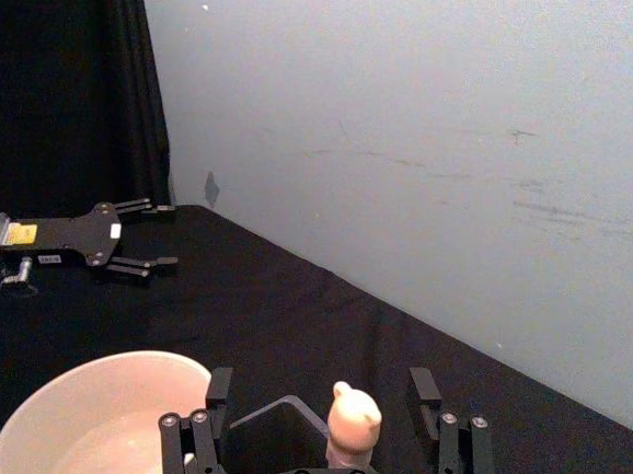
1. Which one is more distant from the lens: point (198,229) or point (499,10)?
point (198,229)
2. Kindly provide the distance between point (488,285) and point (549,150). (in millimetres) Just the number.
140
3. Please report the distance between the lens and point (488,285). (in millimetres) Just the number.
430
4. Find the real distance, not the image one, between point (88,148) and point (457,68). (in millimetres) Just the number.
836
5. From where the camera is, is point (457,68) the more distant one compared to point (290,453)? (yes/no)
Yes.
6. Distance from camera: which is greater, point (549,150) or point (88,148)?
point (88,148)
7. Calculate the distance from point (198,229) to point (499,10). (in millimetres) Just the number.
586
